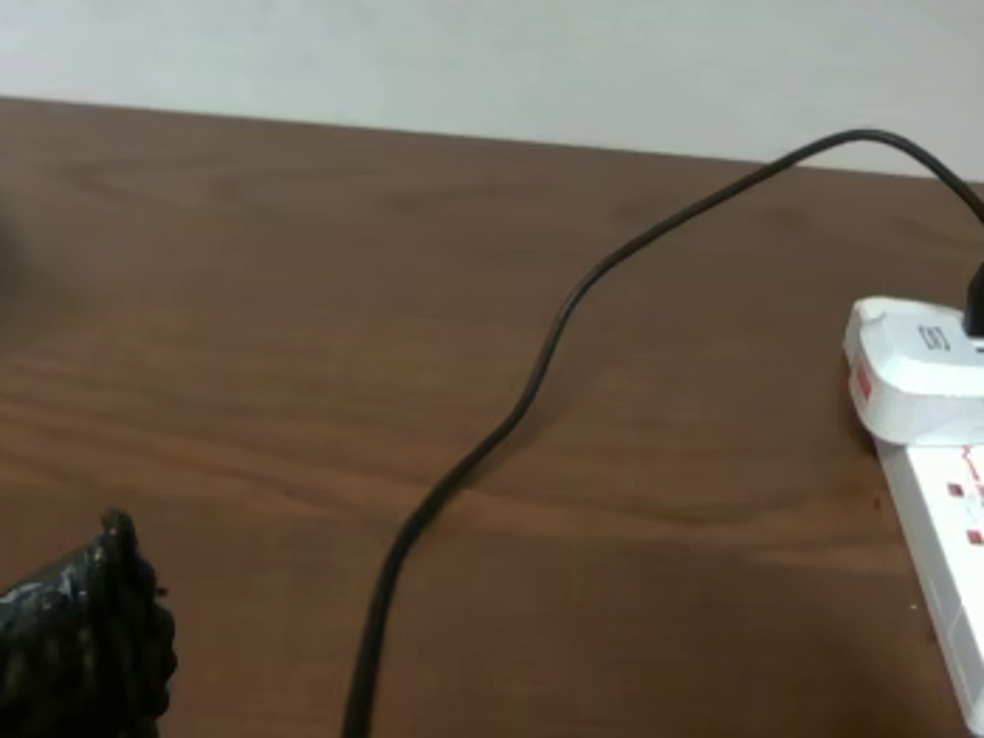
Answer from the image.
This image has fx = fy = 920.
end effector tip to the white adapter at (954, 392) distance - 264 mm
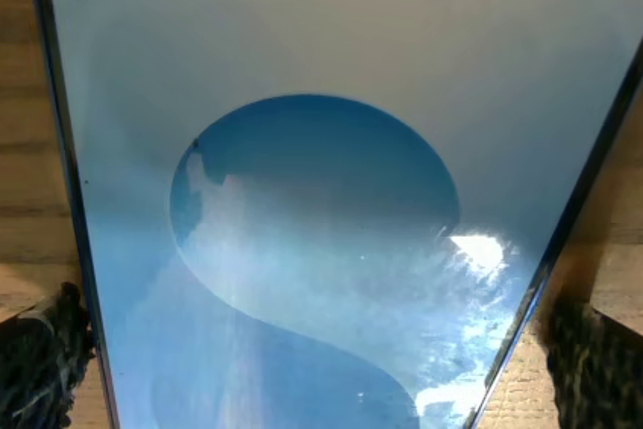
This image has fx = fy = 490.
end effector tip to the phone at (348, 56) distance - 58 mm
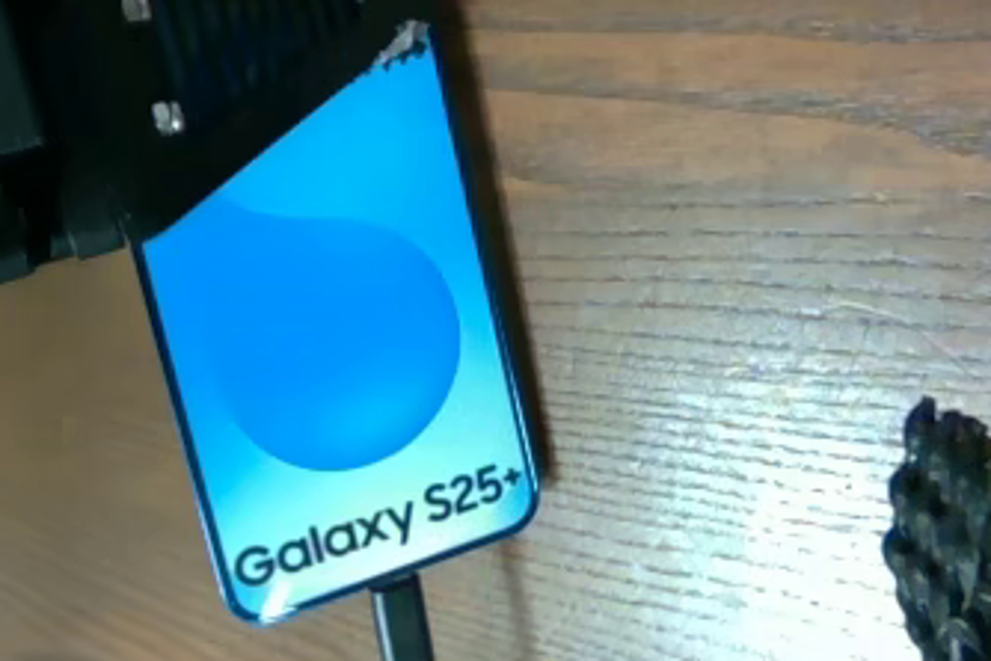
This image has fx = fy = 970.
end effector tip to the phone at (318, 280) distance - 114 mm
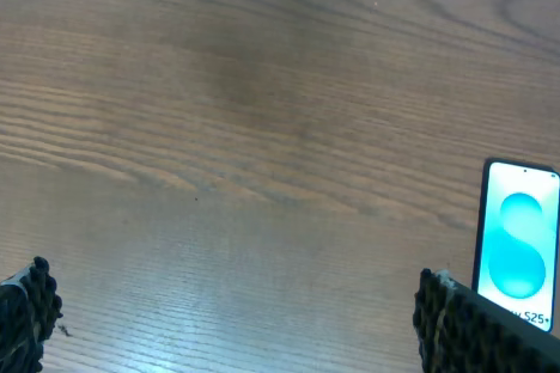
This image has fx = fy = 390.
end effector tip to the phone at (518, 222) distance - 397 mm
